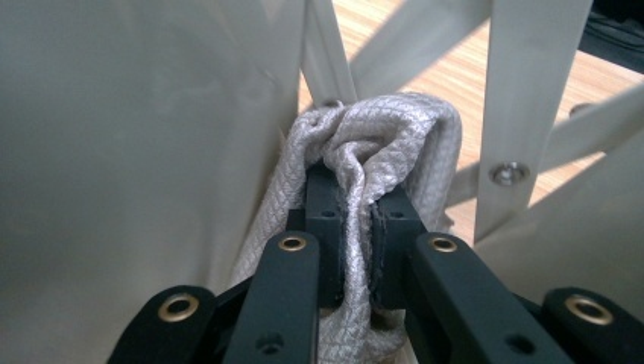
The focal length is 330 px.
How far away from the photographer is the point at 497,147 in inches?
3.30

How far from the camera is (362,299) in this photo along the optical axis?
0.264 ft

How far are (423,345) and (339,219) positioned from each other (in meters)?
0.032

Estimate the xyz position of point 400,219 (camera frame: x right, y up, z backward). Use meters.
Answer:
(0.018, -0.009, -0.077)

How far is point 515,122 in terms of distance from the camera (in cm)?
7.6

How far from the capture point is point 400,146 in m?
0.089

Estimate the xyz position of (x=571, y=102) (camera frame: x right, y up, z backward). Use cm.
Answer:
(18.9, 6.0, -24.7)

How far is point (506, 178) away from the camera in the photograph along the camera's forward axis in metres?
0.092

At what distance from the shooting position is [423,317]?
6.9 cm

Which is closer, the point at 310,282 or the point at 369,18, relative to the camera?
the point at 310,282

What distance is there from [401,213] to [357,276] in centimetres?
1.9

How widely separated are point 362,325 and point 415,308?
1.5 cm

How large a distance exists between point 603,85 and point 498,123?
0.870 ft

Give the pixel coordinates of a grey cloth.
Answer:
(395, 137)

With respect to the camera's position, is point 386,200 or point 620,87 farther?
point 620,87

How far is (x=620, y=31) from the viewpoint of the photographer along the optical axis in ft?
4.735

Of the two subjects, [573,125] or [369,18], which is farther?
[369,18]

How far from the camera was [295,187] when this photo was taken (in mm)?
98
